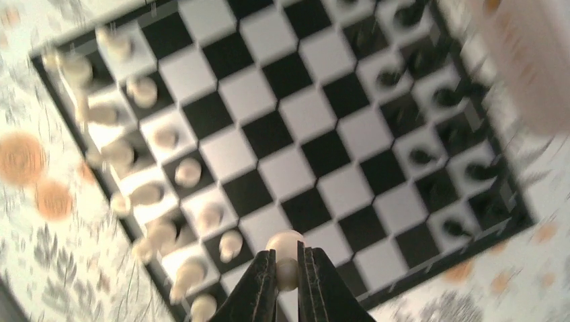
From the image, the width of the white pawn at x=232, y=239 is estimated at 1.6 cm.
The distance from the camera to the white pawn at x=232, y=239 comes out to 20.5 cm.
The camera depth at the black-and-white chequered board is 20.8 cm.
